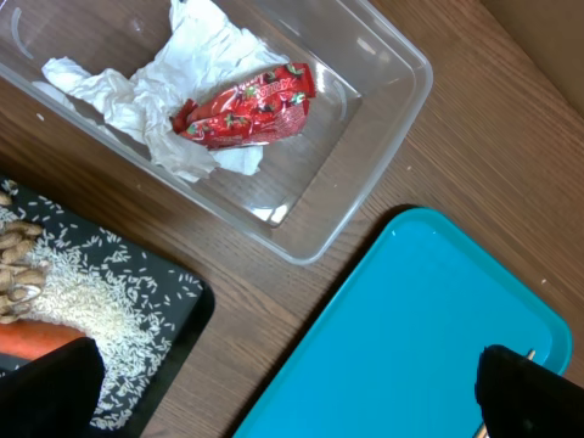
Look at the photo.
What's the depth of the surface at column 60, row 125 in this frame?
329 millimeters
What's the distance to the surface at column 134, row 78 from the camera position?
317 millimeters
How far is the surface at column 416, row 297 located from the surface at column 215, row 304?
214 millimeters
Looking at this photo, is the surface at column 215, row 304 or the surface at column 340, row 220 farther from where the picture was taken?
the surface at column 215, row 304
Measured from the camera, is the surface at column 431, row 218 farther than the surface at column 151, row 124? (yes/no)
yes
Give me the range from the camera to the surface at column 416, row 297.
427 millimeters
